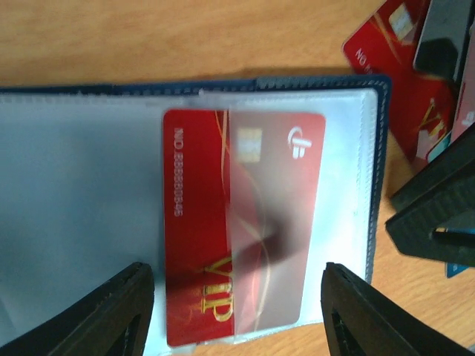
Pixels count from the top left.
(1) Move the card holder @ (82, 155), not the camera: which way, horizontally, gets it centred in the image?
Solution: right
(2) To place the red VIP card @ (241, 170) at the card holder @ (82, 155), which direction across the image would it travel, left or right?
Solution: left
